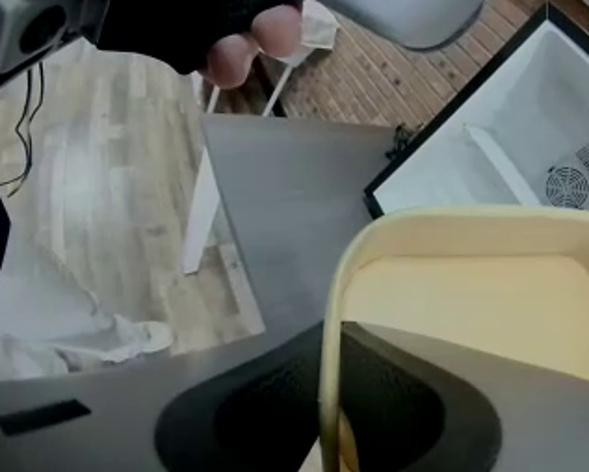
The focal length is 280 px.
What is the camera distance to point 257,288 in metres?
0.415

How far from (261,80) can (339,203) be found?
5.254 feet

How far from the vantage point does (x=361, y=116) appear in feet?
3.860

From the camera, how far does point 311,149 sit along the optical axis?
23.21 inches

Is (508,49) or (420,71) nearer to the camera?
(508,49)

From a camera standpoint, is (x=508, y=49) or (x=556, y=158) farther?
(x=556, y=158)

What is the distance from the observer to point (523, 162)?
0.432 meters

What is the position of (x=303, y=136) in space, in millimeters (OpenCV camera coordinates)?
(17, -221, 600)

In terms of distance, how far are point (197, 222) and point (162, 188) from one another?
544mm

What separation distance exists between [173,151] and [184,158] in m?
0.071

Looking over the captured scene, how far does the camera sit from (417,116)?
0.939m

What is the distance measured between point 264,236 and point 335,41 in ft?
4.163

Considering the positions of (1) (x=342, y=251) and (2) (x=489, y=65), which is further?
(1) (x=342, y=251)

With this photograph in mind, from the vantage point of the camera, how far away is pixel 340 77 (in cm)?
123.3

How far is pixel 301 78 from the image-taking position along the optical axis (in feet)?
4.911

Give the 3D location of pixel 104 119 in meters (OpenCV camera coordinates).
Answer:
(-0.962, -0.525, 1.223)

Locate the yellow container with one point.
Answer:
(498,318)

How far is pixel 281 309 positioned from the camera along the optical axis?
1.366 feet
